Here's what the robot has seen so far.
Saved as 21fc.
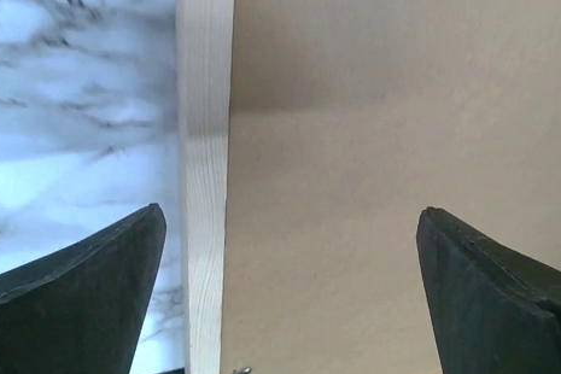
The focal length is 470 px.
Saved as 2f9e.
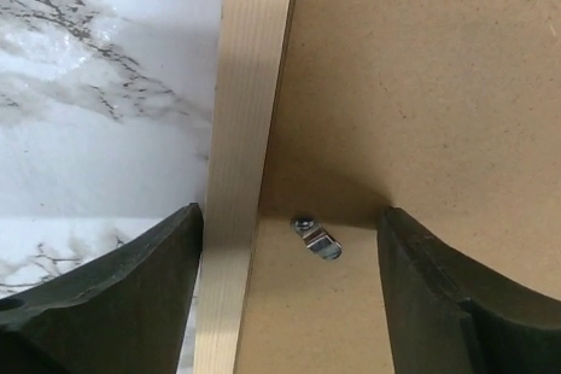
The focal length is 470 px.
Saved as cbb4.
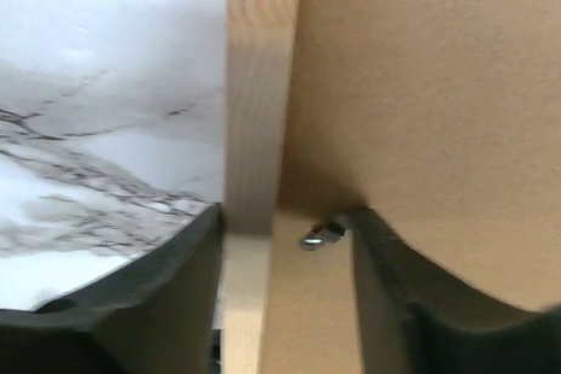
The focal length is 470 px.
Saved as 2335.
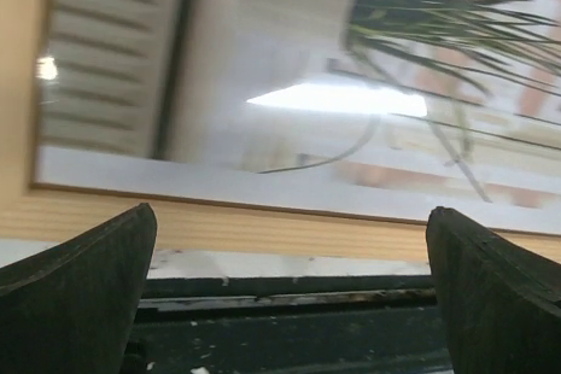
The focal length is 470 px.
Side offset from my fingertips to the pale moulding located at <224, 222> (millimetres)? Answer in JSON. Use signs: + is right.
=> {"right_mm": -38}
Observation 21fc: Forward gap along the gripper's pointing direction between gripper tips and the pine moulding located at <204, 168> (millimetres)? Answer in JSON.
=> {"value_mm": 28}
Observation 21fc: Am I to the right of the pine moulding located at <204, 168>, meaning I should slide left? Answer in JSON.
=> {"value": true}
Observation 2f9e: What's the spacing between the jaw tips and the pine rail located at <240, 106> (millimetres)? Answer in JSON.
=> {"value_mm": 40}
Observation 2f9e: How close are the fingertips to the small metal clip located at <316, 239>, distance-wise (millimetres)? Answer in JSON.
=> {"value_mm": 18}
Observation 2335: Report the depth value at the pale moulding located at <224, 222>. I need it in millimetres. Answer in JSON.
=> {"value_mm": 237}
